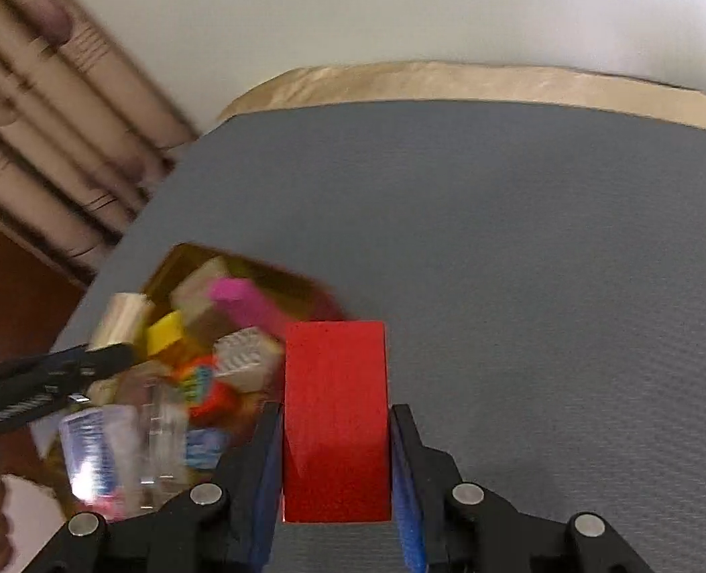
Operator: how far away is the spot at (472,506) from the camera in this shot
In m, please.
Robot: 0.071 meters
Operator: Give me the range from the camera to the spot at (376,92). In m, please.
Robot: 0.406 meters
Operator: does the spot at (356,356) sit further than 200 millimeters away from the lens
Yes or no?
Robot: No
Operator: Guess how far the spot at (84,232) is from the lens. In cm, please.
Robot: 71.9 centimeters
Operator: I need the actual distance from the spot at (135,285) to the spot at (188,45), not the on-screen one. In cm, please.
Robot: 41.3 centimeters
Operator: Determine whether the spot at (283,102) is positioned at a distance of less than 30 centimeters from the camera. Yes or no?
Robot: No
